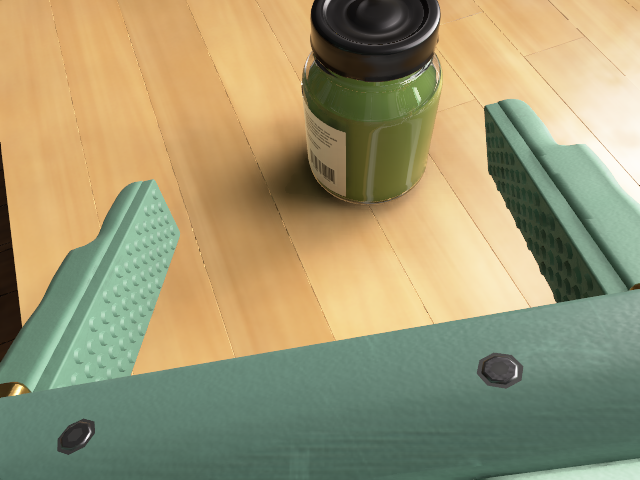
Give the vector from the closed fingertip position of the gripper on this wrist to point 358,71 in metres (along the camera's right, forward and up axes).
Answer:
(0.014, 0.047, 0.043)

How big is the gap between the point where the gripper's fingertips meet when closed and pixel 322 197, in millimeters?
118

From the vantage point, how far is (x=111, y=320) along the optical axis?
11.6 cm

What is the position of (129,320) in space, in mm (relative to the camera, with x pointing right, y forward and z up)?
(-44, 123, -18)

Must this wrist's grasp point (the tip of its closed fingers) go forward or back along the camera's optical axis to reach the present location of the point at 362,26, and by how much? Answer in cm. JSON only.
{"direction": "forward", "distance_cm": 4.8}

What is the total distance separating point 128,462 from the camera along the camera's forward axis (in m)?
0.061

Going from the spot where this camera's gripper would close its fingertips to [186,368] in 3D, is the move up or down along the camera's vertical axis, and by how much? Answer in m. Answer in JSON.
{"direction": "down", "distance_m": 0.035}

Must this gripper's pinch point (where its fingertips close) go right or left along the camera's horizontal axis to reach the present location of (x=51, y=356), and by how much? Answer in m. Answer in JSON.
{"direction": "left", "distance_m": 0.050}

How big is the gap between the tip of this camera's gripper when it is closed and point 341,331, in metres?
0.100

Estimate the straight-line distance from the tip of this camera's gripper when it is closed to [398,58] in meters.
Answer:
0.068

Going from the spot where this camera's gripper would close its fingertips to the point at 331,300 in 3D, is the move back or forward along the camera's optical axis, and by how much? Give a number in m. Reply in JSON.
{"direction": "forward", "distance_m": 0.089}

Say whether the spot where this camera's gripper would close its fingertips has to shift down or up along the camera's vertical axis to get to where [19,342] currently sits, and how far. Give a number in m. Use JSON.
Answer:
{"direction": "down", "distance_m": 0.038}

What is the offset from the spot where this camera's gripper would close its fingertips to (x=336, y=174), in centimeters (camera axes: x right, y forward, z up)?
(0.7, 9.6, 1.1)

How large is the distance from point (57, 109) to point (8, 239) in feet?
4.023

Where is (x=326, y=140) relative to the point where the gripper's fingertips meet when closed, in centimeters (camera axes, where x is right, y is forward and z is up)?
(0.3, 8.0, 2.4)

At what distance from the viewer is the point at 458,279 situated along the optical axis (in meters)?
0.243

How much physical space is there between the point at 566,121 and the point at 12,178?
29.5cm

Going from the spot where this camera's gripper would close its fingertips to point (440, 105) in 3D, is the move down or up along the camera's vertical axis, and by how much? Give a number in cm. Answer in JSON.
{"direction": "up", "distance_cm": 5.6}

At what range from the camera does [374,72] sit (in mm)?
197
